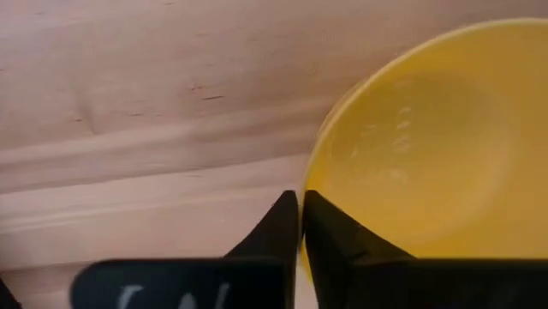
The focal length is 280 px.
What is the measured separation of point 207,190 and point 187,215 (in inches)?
0.75

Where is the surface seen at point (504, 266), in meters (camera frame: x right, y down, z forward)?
(0.030, 0.014, 0.035)

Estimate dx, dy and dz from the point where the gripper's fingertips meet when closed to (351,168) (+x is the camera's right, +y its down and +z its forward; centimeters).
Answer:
(2.6, -1.4, 2.4)

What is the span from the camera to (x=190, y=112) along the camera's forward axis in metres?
0.13

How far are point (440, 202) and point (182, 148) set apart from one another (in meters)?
0.13

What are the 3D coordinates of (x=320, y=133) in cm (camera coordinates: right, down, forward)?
(2.0, -1.1, 12.8)

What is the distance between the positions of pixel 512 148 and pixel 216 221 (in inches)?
5.88

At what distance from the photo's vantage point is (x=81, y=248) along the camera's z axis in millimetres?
155

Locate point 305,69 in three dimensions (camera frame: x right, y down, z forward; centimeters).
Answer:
(1.2, -3.8, 11.9)

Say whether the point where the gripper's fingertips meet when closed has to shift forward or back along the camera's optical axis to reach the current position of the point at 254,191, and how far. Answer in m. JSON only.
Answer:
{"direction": "forward", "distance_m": 0.032}

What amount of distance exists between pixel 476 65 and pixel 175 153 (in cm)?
13.7

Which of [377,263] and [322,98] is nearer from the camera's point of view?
[377,263]

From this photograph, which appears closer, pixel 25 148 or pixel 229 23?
pixel 229 23

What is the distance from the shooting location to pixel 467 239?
140 mm

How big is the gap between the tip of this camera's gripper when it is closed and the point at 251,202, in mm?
41

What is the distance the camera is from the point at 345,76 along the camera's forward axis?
0.12 metres

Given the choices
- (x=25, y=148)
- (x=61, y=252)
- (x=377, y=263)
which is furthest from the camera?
(x=61, y=252)

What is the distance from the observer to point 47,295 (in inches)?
6.61

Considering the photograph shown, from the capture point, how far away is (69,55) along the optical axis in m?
0.12

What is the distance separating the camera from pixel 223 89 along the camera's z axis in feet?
0.40

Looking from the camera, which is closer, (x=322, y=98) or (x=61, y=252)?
(x=322, y=98)

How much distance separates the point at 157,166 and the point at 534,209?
18.4 centimetres

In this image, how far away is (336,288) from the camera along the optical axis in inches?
2.65

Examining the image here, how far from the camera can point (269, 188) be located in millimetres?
141

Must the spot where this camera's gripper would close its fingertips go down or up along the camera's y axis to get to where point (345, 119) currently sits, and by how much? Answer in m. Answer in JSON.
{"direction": "up", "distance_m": 0.036}

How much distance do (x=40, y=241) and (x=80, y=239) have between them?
2.3 cm

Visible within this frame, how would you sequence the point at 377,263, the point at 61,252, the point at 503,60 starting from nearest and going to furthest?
the point at 377,263, the point at 503,60, the point at 61,252
